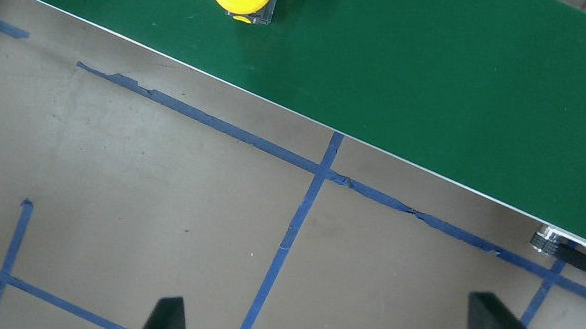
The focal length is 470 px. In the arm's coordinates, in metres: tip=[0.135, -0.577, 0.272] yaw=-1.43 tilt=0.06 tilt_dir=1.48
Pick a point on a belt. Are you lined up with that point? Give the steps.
Belt: pixel (367, 87)
Spot straight below the gripper: (319, 169)
Offset right in the picture ≈ 0.037 m
Offset up in the picture ≈ 0.076 m
Picture right, in the arm's axes = (cos(yaw), sin(yaw)) = (cos(-1.43), sin(-1.43)) = (0.140, -0.990)
Picture up, in the arm's axes = (-sin(yaw), cos(yaw)) = (0.990, 0.140)
Move = offset right · picture right + offset up · picture up = 0.037 · (0.140, -0.990) + 0.076 · (0.990, 0.140) = (0.080, -0.026) m
Target = tip + move = (0.135, -0.577) + (0.080, -0.026) = (0.215, -0.603) m
Distance to move = √(0.080² + (-0.026)²) = 0.084 m
Lined up (within 0.02 m)? 0.084 ≥ 0.02, so no
